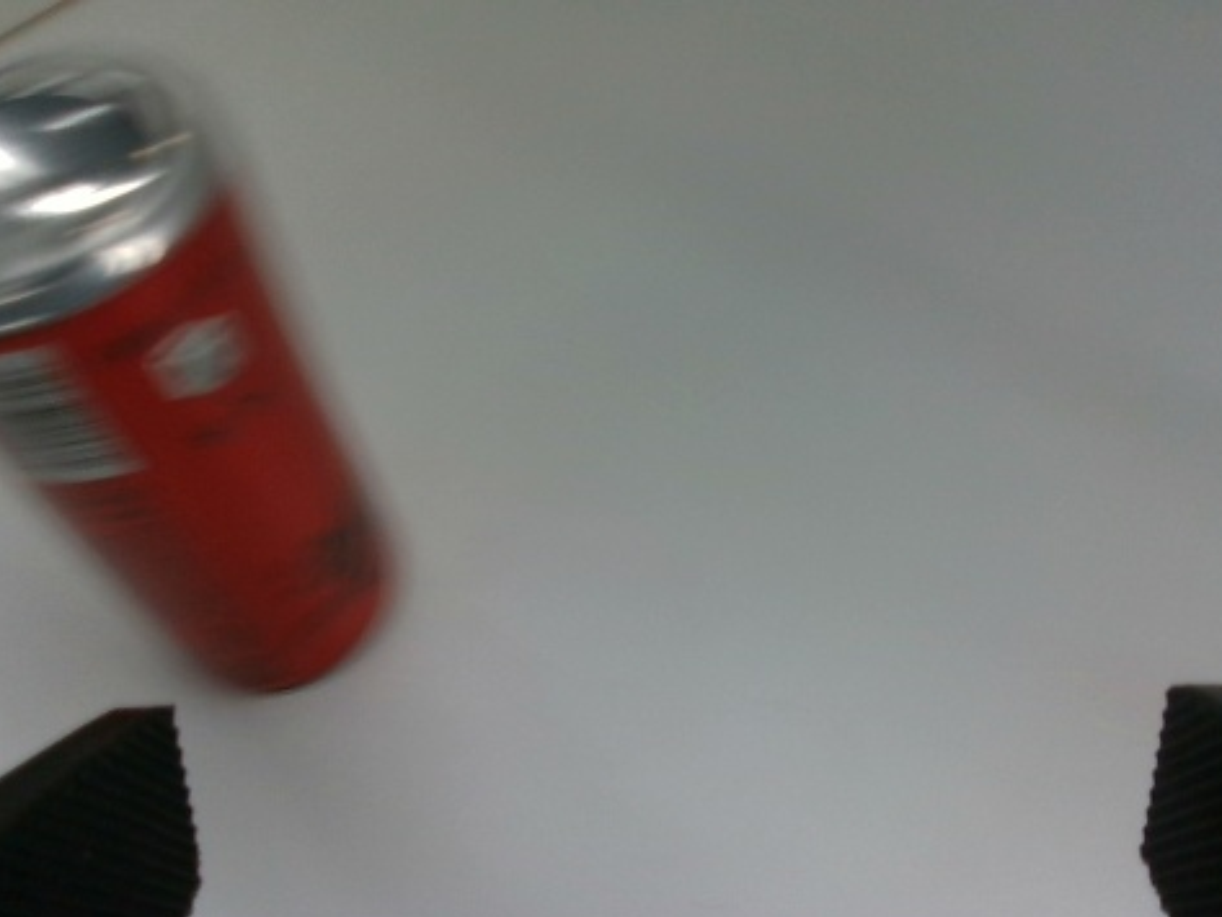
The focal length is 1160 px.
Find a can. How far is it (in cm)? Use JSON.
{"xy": [179, 417], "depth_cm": 20.8}
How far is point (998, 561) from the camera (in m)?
0.294
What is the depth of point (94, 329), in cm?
18.7
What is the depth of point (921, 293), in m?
0.347
